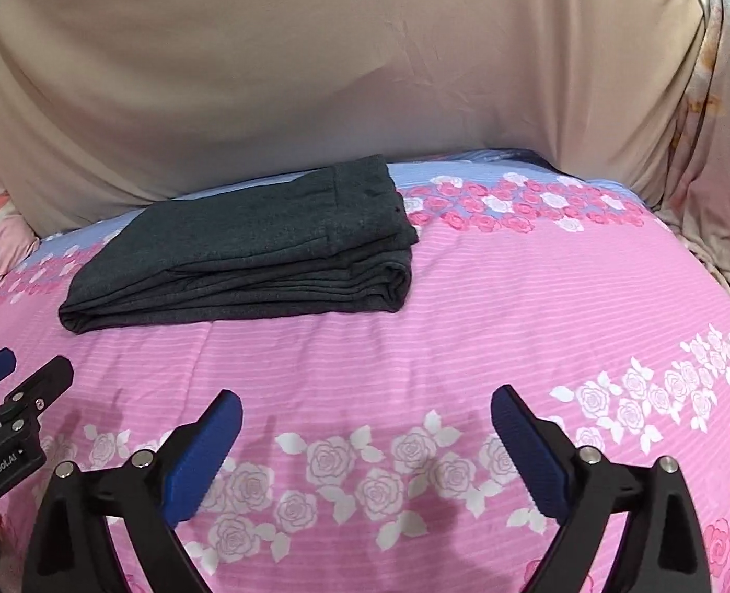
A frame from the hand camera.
Q: Could you estimate how far point (392, 557) is from the camera in centimeters?
A: 9.8cm
Q: what depth is point (180, 369) at
Answer in centimeters.
A: 17.9cm
Q: I'm wondering how far point (392, 557) is from point (199, 244). Answer in centimeters.
A: 24.0cm
